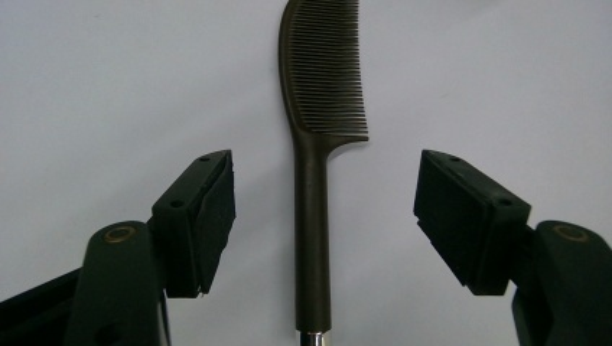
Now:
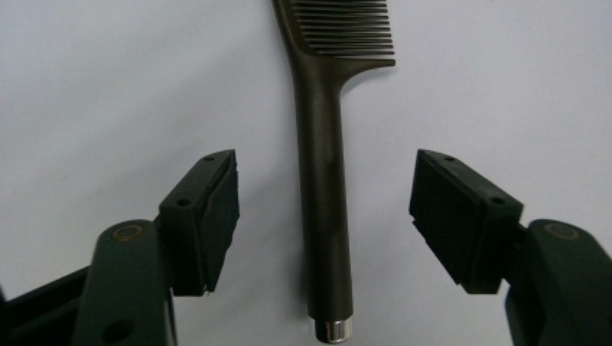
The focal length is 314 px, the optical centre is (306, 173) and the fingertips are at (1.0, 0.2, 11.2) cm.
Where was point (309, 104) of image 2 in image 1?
[304, 165]
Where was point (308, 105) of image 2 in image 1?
[303, 166]
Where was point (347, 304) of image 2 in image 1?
[326, 317]
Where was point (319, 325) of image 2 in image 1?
[303, 337]
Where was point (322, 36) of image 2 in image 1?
[315, 119]
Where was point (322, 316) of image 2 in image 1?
[306, 327]
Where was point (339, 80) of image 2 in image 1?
[326, 150]
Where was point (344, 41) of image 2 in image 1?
[330, 122]
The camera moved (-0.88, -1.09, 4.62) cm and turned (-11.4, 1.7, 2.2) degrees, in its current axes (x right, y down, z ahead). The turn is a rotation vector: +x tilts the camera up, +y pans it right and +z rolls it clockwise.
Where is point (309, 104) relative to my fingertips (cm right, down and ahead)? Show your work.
In image 1: (304, 165)
Lens distortion: small
Without the rotation = (304, 165) rotated by (11.4, -1.7, -2.2) degrees = (293, 102)
Shift in x = 293 - 309 = -16 px
Pixels from centre = 293 - 306 = -13 px
Depth = (focal length × move right - pixels from centre × move ahead) / shift = (314 × (-0.88) - (-13) × 4.62) / (-16) = (-276.32 - (-60.06)) / (-16) = -216.26 / (-16) = 13.5 cm
Right of the camera = (x - centre x) × depth / focal length = (309 - 306) × 13.5 / 314 = 0.1 cm
Down from the camera = (y - centre y) × depth / focal length = (104 - 173) × 13.5 / 314 = -3.0 cm
Offset = (right, down, depth) - fingertips = (0.1, -3.0, 13.5) - (1.0, 0.2, 11.2) = (-0.9, -3.2, 2.3) cm
Between the fingers? no
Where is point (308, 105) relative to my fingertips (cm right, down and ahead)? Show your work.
In image 1: (303, 166)
Lens distortion: small
Without the rotation = (303, 166) rotated by (11.4, -1.7, -2.2) degrees = (292, 103)
Shift in x = 292 - 308 = -16 px
Pixels from centre = 292 - 306 = -14 px
Depth = (focal length × move right - pixels from centre × move ahead) / shift = (314 × (-0.88) - (-14) × 4.62) / (-16) = (-276.32 - (-64.68)) / (-16) = -211.64 / (-16) = 13.2 cm
Right of the camera = (x - centre x) × depth / focal length = (308 - 306) × 13.2 / 314 = 0.1 cm
Down from the camera = (y - centre y) × depth / focal length = (105 - 173) × 13.2 / 314 = -2.9 cm
Offset = (right, down, depth) - fingertips = (0.1, -2.9, 13.2) - (1.0, 0.2, 11.2) = (-0.9, -3.1, 2.0) cm
Between the fingers? no
